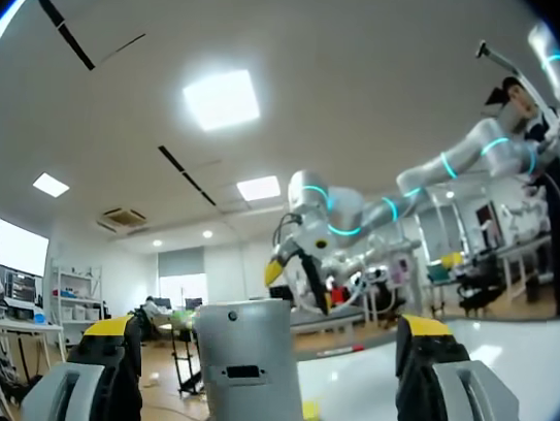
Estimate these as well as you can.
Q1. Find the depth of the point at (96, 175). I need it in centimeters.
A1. about 220.3 centimeters

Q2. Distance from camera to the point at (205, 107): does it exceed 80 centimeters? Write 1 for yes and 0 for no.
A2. 1

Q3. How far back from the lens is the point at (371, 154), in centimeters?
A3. about 300.5 centimeters

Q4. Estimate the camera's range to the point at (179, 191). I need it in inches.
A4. about 123.2 inches

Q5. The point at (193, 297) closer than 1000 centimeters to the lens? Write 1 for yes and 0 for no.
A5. 1

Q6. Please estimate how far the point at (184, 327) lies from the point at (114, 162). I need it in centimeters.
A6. about 213.8 centimeters

